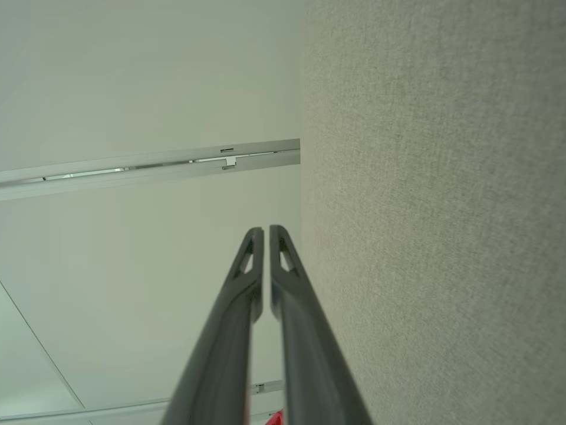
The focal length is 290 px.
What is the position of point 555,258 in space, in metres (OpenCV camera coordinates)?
(0.095, 0.016, 0.107)

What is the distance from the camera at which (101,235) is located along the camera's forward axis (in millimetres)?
761

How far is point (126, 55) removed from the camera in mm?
600

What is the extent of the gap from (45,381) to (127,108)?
1.005 m

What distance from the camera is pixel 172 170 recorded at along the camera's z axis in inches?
28.63

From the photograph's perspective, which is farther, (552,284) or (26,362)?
(26,362)

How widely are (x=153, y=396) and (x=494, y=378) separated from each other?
1.299m

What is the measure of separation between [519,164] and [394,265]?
0.099 metres

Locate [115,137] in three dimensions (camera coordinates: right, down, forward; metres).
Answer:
(-0.401, -0.180, 0.670)

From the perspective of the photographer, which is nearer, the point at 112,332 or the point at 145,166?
the point at 145,166

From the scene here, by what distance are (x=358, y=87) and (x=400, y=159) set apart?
6.9 centimetres

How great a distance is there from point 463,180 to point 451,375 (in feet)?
0.350

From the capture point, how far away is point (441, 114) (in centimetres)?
14.0

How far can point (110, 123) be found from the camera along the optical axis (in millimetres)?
653

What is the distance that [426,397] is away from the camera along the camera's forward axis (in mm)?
187

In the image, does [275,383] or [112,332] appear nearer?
[112,332]

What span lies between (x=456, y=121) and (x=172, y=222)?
759 millimetres

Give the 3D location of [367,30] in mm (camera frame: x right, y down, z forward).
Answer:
(53, -115, 186)

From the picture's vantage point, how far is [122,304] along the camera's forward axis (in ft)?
2.874

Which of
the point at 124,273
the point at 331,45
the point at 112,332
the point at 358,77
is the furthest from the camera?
the point at 112,332

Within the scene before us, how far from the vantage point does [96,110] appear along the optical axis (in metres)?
0.634

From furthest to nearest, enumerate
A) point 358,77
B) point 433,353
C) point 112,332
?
point 112,332 → point 358,77 → point 433,353

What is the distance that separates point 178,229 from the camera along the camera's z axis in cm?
80.1
